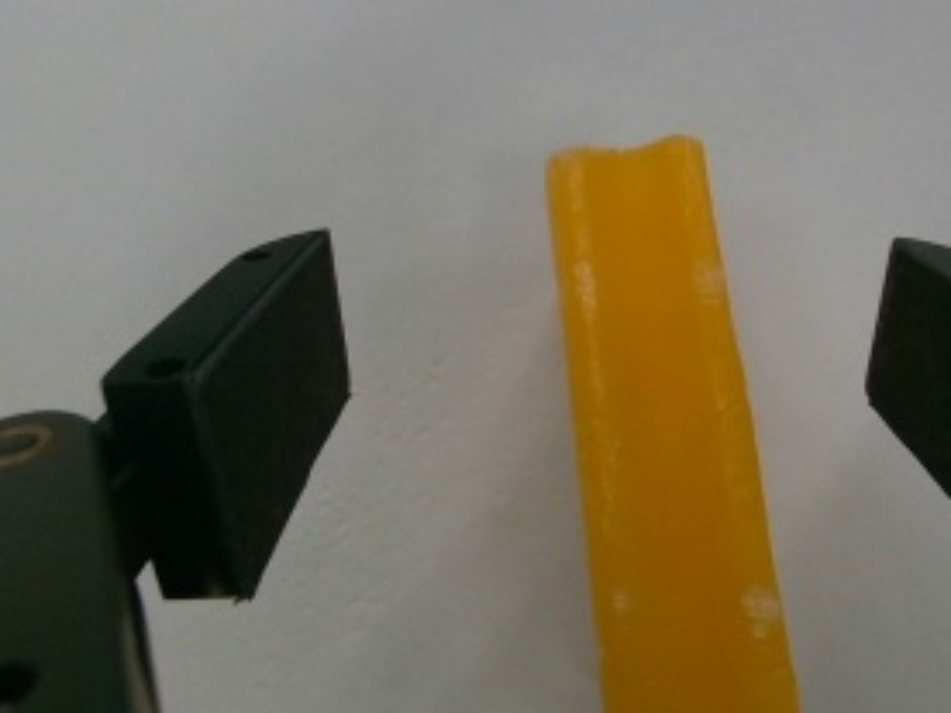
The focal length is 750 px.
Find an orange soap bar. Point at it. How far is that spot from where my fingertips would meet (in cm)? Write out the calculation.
Where the fingertips would meet: pixel (591, 267), depth ~ 10.8 cm
Orange soap bar: pixel (683, 573), depth ~ 11.9 cm
Ahead = object depth - fingertip depth = 11.9 - 10.8 = 1.1 cm
Right of the fingertips ~ 1.5 cm
Down from the fingertips ~ 4.8 cm
Straight-line distance = sqrt(ahead**2 + right**2 + down**2) = sqrt(1.1**2 + 1.5**2 + 4.8**2) = 5.1 cm
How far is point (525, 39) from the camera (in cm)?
22.1
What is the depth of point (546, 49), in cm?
21.9
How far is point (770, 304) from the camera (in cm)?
19.3
